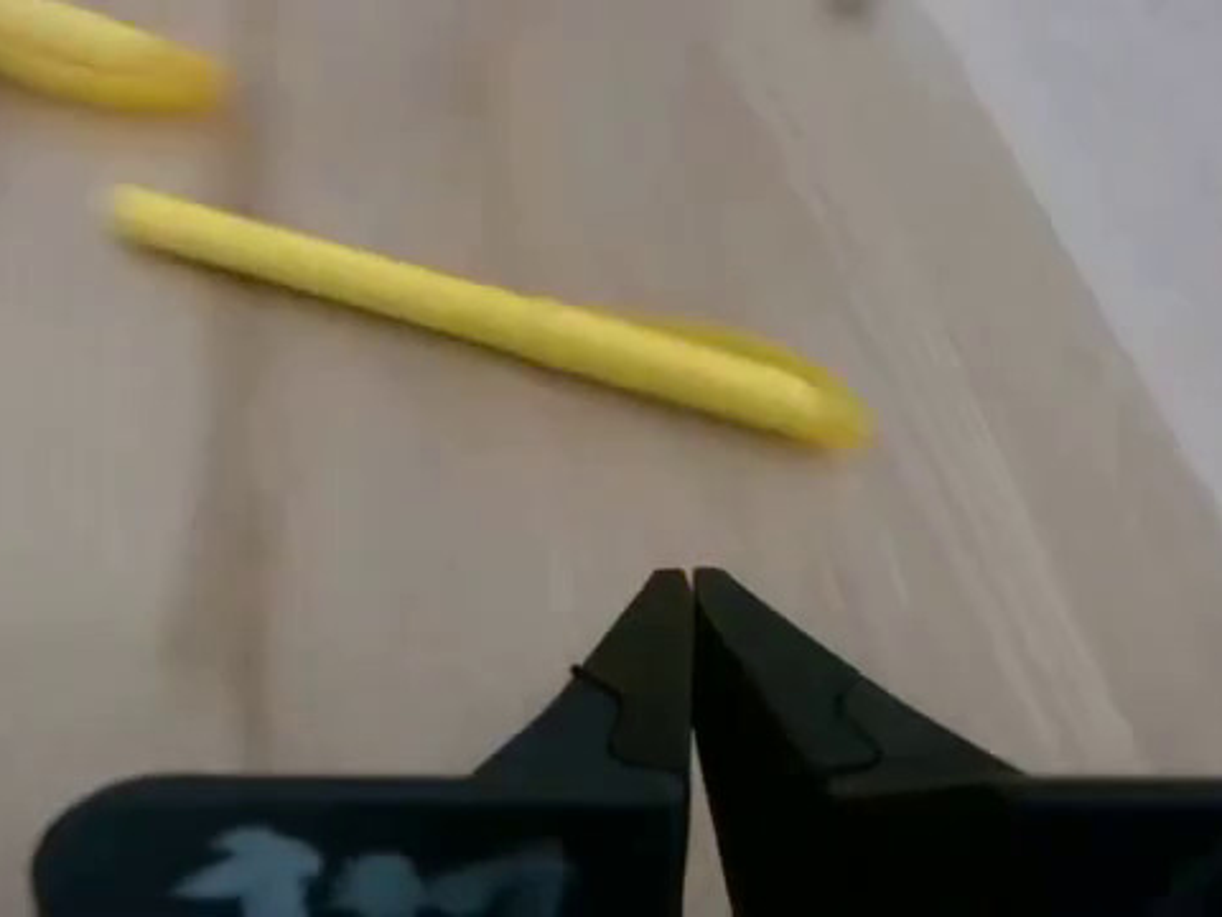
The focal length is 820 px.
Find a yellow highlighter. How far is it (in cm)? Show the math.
Position in the image: (696, 368)
Edges: (113, 200), (864, 414)
Size in pixels = √((864 - 113)² + (414 - 200)²) = 781 px
Real size ≈ 14.6 cm
Distance = focal length × real size / size in pixels = 820 × 14.6 / 781 = 15.3 cm
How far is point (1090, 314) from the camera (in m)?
0.197
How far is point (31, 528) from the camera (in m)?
0.118
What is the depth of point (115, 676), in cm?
11.2
